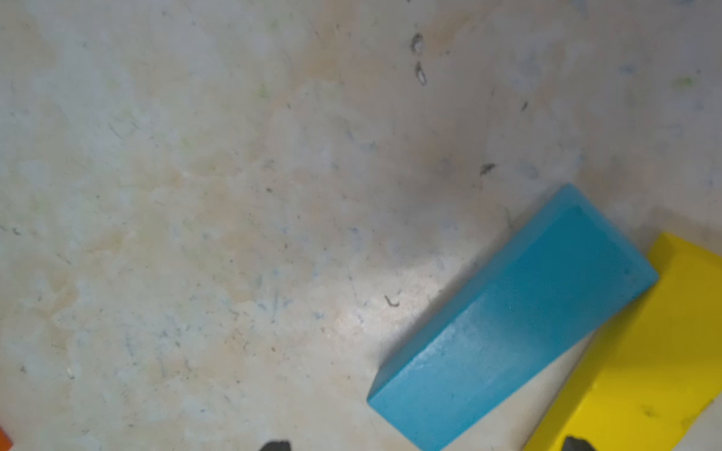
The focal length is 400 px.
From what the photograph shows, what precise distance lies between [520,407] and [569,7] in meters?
0.112

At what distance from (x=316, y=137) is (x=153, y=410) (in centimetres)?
14.0

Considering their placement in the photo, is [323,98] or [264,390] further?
[264,390]

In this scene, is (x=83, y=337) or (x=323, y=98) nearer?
(x=323, y=98)

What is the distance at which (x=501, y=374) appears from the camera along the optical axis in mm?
111

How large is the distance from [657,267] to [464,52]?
7.1 cm

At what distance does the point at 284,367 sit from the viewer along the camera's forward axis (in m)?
0.156

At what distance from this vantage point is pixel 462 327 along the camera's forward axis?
11.0cm

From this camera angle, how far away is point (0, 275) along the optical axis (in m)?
0.191

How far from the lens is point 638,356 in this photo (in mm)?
95

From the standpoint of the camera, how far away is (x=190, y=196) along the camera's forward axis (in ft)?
0.471

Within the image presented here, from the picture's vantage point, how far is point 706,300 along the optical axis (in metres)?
0.085

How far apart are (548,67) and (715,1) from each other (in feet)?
0.121

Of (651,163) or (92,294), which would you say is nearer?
(651,163)

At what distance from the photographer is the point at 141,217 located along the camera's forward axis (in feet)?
0.505

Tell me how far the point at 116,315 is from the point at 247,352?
0.183 ft

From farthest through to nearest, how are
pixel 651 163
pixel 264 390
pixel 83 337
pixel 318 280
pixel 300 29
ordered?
pixel 83 337
pixel 264 390
pixel 318 280
pixel 300 29
pixel 651 163

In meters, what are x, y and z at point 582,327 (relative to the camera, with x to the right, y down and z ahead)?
(0.058, 0.025, 0.097)

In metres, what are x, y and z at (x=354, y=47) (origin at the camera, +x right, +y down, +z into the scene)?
(-0.001, -0.044, 0.108)

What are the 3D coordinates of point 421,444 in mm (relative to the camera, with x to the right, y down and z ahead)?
(20, 66, 129)

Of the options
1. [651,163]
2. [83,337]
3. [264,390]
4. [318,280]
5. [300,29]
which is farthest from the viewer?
[83,337]

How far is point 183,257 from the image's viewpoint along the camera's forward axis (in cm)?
15.4

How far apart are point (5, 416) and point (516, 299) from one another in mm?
252
